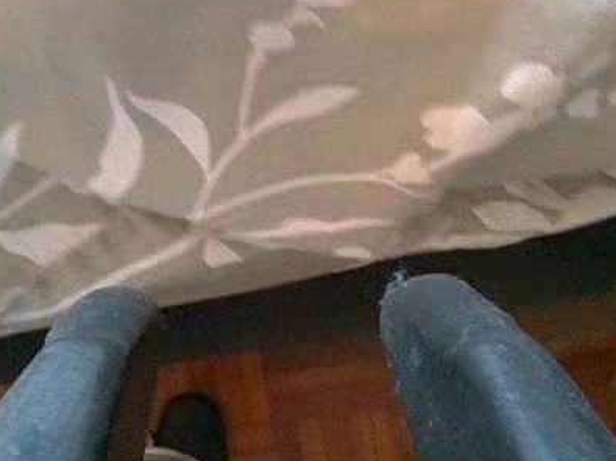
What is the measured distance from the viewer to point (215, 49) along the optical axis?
159mm

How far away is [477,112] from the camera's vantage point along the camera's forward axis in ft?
0.594

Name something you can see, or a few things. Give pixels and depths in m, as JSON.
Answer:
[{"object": "overhanging sheet", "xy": [225, 140], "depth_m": 0.183}]

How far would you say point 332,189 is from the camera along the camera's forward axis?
0.203 metres

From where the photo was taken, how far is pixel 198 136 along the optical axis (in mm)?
180

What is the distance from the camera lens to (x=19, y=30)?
0.471ft

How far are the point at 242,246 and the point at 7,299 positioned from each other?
9.2 cm

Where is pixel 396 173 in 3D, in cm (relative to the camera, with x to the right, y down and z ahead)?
(2.7, -1.8, 20.1)

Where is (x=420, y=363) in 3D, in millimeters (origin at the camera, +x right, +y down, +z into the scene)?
(15, 19, 86)

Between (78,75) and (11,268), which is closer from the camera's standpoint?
(78,75)

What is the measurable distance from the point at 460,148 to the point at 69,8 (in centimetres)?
11.4

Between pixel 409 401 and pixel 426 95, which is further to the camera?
pixel 426 95

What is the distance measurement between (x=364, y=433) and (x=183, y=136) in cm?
68.4

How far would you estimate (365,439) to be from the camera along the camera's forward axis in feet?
2.591

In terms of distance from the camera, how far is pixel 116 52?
0.154 m

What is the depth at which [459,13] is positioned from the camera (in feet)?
0.529

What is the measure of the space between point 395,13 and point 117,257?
132 millimetres

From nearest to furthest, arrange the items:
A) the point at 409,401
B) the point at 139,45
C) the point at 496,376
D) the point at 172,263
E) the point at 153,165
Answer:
the point at 496,376 < the point at 409,401 < the point at 139,45 < the point at 153,165 < the point at 172,263
